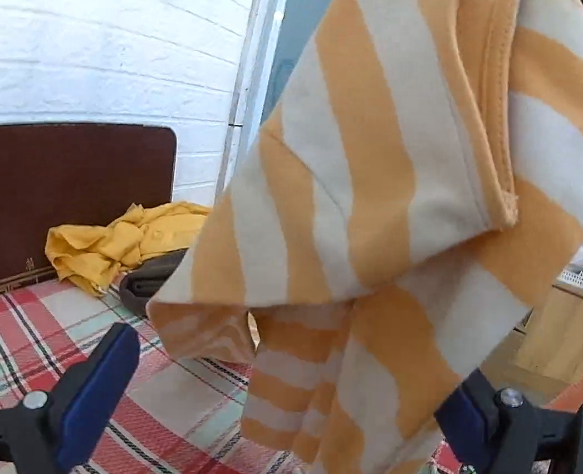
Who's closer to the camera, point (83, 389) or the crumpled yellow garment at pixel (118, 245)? Point (83, 389).
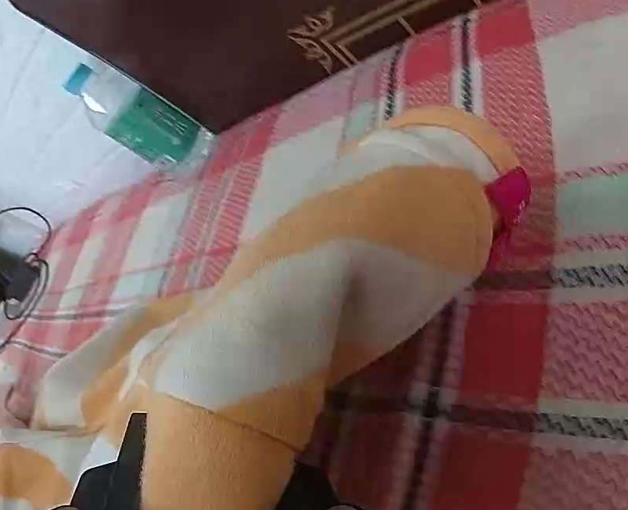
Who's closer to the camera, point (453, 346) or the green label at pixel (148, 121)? Point (453, 346).
